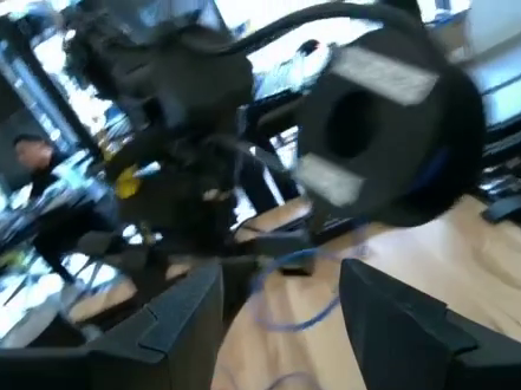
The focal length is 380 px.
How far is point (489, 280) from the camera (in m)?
0.406
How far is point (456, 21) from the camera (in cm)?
290.2
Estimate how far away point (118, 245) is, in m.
0.295
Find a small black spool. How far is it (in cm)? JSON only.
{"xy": [408, 145], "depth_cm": 13.4}
